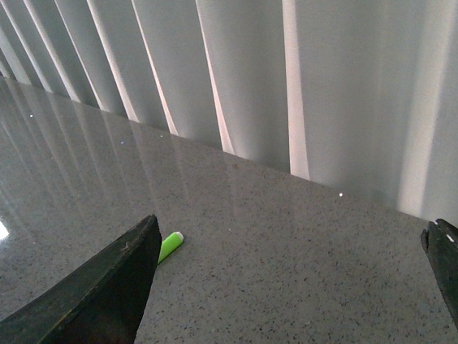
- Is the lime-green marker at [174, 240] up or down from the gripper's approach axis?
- down
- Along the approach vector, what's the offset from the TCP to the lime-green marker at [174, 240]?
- 20.4 centimetres
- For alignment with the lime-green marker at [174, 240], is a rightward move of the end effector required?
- no
